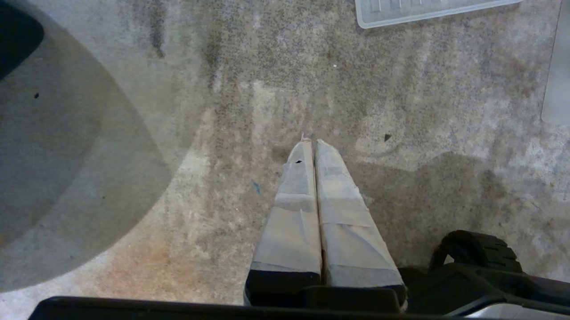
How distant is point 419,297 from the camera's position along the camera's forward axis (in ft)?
1.132

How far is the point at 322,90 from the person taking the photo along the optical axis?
1.623ft

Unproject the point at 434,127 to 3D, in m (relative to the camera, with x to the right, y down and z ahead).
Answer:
(0.267, -0.067, 0.503)

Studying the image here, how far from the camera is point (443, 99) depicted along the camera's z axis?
49.5 centimetres

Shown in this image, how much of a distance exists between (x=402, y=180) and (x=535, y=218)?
26.5cm

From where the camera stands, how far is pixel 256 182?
52.3cm

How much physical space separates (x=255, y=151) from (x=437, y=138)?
1.059 ft

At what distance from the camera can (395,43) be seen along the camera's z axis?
0.480m

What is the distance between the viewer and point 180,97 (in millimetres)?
499

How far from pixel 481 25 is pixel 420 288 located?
17.07 inches

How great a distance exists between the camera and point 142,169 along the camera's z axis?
522mm

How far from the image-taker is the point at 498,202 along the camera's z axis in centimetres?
52.6

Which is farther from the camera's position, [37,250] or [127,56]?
[37,250]

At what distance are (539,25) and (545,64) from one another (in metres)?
0.066

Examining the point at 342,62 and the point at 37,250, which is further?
the point at 37,250

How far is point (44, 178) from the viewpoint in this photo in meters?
0.528

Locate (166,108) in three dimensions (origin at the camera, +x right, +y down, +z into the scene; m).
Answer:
(-0.204, -0.101, 0.502)

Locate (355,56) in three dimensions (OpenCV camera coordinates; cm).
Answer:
(12.2, -18.5, 48.4)

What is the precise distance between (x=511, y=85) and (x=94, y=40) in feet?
2.343

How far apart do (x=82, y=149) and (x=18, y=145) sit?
11.5 centimetres
